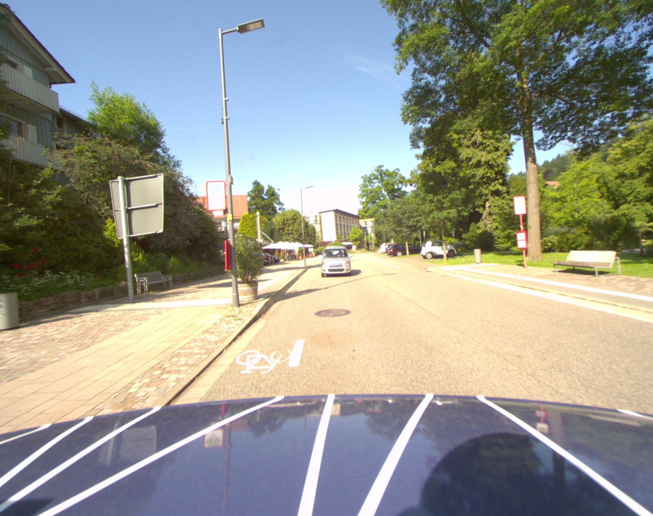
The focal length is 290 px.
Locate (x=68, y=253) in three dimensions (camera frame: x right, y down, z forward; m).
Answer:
(-8.94, -0.17, 10.27)

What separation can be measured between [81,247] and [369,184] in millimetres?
56235

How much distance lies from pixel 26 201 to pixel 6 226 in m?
1.03

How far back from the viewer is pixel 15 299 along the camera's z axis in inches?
309

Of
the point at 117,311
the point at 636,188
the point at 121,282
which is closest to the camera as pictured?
the point at 117,311

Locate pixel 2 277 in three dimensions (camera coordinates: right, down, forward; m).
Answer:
(-9.15, 0.53, 8.43)

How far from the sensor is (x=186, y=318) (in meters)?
7.33

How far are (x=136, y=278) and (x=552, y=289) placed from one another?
14.1m

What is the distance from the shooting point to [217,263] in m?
20.6

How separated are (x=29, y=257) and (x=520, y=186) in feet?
178

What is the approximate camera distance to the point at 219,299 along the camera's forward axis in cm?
980

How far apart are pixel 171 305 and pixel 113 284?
13.7 feet

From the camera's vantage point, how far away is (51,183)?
10.9 m

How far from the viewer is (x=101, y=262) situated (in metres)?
11.2

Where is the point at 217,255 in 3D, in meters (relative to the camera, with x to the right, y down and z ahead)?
(-7.55, -0.19, 20.37)

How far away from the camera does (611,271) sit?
10099 millimetres

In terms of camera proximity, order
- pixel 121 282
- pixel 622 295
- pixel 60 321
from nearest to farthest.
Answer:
pixel 622 295 < pixel 60 321 < pixel 121 282

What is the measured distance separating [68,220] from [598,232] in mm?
26007

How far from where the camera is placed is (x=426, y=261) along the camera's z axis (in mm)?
22465

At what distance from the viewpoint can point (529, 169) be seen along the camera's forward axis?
555 inches

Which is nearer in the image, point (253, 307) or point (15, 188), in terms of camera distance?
point (253, 307)

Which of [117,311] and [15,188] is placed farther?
[15,188]

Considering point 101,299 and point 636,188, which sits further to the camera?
point 636,188
